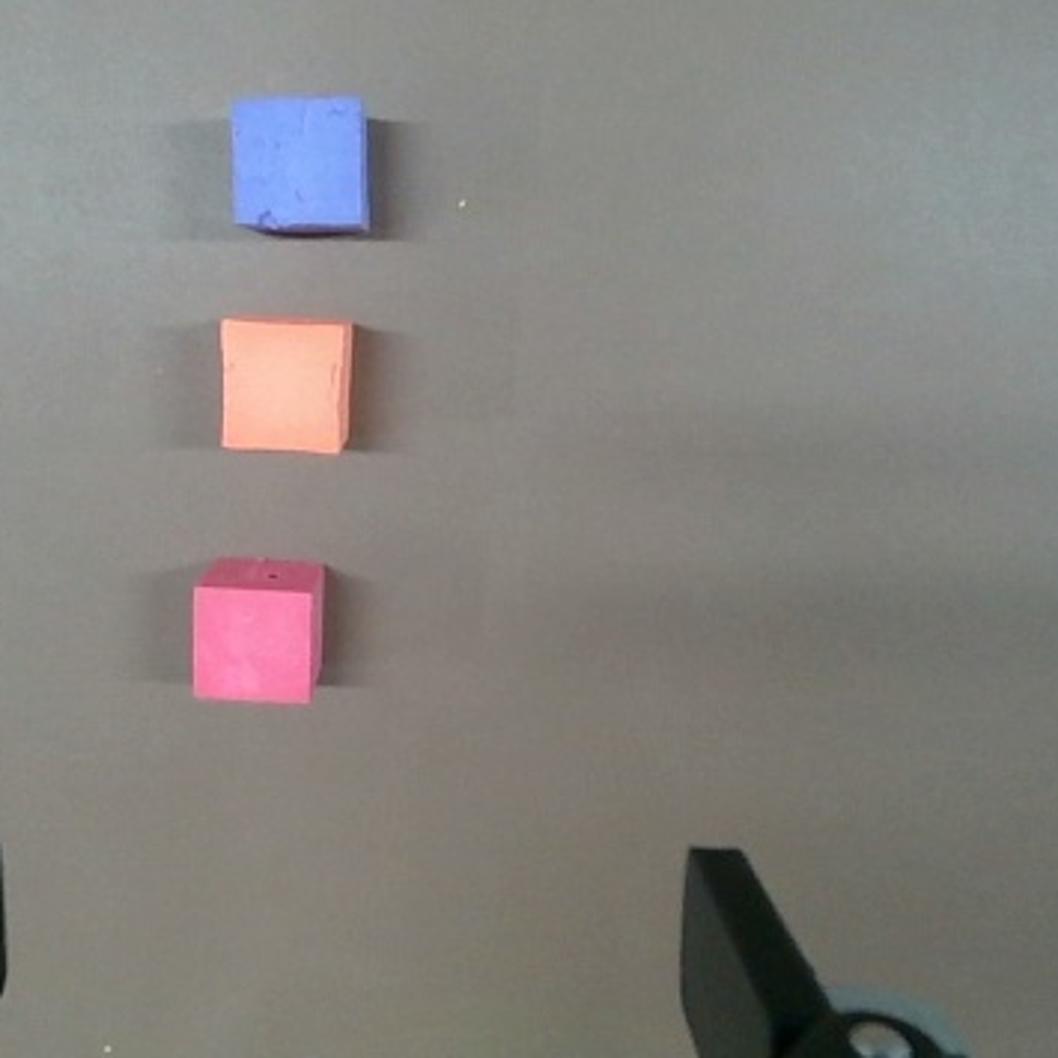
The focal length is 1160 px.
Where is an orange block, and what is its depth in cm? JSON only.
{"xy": [284, 365], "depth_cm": 56.5}
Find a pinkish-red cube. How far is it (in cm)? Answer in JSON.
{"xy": [260, 609], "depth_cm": 58.2}
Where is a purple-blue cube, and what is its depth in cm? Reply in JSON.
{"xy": [299, 147], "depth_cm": 54.6}
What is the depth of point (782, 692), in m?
0.643
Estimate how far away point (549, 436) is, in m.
0.623
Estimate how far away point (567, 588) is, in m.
0.636
